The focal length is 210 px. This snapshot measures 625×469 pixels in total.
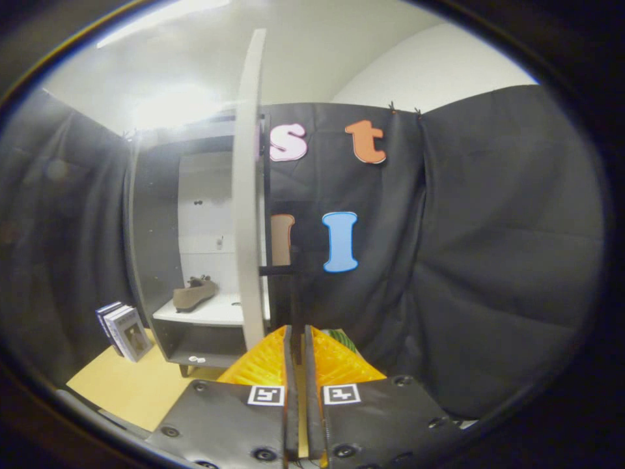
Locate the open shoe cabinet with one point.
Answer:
[153,228]

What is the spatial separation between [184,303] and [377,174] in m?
1.04

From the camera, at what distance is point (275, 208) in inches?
38.75

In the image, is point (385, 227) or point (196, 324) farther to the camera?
point (385, 227)

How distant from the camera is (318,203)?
1.00 m

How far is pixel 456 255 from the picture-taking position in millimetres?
800

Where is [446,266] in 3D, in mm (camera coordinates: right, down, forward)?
(632, 165, 852)

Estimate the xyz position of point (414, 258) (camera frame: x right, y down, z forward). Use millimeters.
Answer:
(560, 143, 1069)

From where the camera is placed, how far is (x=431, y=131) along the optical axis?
0.91 m

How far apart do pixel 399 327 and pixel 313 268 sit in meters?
0.69

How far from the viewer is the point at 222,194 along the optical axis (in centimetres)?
74.6

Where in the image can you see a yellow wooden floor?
(137,384)

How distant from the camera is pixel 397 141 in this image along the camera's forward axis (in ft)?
3.26

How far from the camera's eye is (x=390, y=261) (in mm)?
1047

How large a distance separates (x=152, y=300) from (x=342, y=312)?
0.91m

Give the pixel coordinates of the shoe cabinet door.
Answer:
(249, 196)

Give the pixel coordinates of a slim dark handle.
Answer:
(293,307)

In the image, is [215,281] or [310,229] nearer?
[215,281]

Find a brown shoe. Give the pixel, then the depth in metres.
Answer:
(194,294), 0.540 metres

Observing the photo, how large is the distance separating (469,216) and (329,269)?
0.73 m

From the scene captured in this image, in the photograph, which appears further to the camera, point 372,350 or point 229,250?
point 372,350

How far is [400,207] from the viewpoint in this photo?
1015 mm
